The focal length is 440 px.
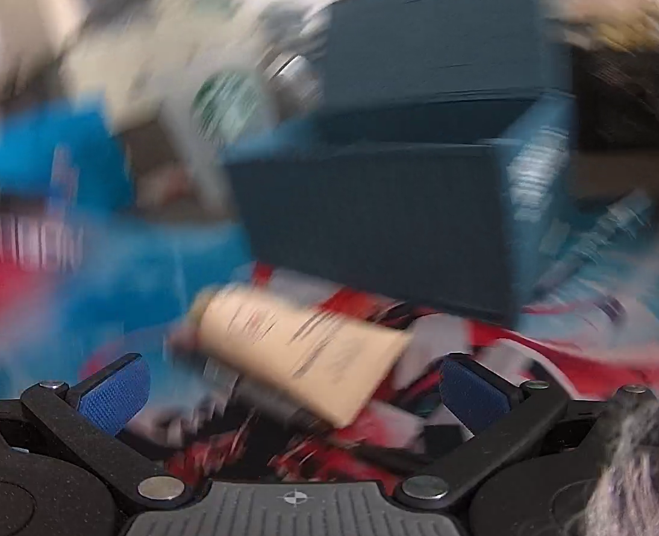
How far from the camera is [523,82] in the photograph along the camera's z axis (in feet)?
0.820

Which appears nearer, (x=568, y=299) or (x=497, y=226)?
(x=497, y=226)

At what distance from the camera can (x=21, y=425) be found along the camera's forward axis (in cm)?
7.1

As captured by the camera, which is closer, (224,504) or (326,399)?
(224,504)

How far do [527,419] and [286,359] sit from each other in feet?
0.482

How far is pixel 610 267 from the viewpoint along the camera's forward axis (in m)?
0.233

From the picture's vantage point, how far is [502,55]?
257 mm

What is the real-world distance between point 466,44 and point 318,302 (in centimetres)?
20.4

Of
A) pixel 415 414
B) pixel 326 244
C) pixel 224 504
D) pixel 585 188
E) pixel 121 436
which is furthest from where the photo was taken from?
pixel 585 188

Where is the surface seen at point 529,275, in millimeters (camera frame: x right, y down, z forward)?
(104, 4, 218)

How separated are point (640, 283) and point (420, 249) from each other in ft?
0.437

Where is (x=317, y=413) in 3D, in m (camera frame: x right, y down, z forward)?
(-0.005, 0.066, 0.195)

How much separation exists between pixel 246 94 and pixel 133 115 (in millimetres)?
428

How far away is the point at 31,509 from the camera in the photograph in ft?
0.144

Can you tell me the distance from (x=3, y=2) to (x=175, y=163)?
0.754 m

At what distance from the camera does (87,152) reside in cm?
61.7

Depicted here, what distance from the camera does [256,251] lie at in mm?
346

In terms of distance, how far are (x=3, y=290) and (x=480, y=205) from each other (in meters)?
0.592

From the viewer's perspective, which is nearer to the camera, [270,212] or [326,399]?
[326,399]

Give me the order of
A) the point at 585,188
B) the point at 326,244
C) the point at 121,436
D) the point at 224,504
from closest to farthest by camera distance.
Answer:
the point at 224,504 → the point at 121,436 → the point at 326,244 → the point at 585,188

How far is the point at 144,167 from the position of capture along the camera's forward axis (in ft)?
2.769

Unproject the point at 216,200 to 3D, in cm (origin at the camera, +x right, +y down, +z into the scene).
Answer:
(-14.3, -8.6, 55.6)

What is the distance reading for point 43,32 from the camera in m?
0.817
